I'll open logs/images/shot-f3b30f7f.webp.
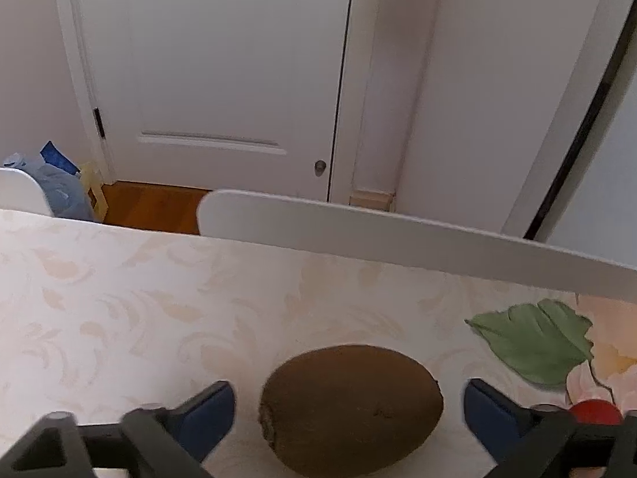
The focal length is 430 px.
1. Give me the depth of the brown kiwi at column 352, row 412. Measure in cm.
That's 13.8 centimeters.
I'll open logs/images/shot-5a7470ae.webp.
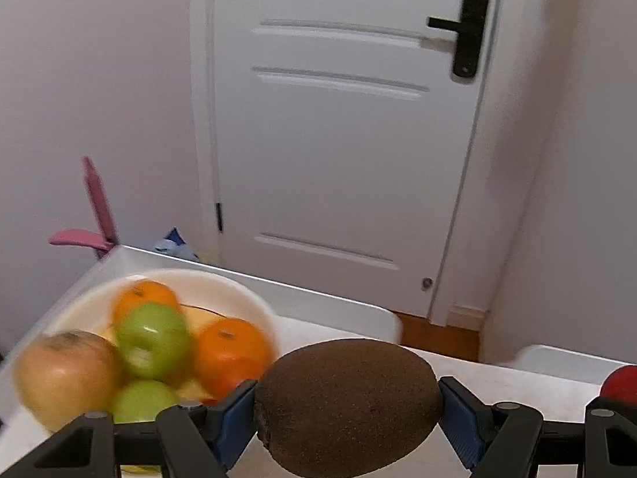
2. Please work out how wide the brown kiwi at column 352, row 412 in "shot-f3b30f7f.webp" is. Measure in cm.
It's about 6.6 centimeters across.
